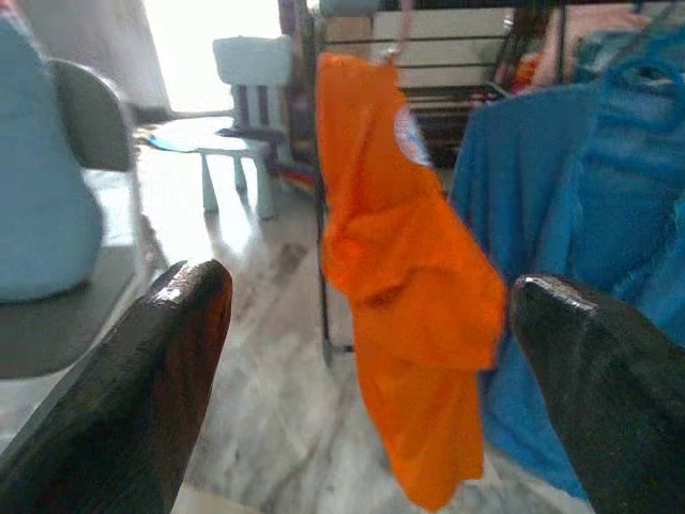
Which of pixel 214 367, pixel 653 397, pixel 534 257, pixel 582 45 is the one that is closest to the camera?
pixel 653 397

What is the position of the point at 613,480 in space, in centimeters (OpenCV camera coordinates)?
(4.1, 3.5, 6.8)

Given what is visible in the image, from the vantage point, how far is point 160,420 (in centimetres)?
6.7

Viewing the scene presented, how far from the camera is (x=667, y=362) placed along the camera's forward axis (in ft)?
0.21

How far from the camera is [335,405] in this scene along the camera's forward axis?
3.367 ft

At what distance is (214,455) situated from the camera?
0.93 m

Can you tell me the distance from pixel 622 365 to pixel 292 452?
0.97m

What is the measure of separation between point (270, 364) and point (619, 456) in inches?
43.96

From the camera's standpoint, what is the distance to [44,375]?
1.988 ft

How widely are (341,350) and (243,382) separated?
0.26 metres

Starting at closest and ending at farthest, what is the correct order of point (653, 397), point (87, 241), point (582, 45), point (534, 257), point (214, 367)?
point (653, 397) < point (214, 367) < point (534, 257) < point (87, 241) < point (582, 45)

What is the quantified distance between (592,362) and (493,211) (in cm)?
58.8

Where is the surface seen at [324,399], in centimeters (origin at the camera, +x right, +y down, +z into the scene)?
(-5.3, 34.4, 103.8)

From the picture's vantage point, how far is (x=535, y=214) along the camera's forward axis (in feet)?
1.91

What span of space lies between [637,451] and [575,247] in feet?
1.88

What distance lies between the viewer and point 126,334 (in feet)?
0.22

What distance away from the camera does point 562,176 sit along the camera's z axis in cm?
53.3

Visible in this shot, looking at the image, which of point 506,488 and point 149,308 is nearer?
point 149,308

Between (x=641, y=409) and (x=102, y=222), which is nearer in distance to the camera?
(x=641, y=409)

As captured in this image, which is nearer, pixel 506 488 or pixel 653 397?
pixel 653 397

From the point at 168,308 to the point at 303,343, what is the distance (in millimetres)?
1141

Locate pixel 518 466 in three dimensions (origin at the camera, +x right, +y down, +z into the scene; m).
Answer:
(0.352, 0.436, 0.898)

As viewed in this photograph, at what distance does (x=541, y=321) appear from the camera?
90 mm
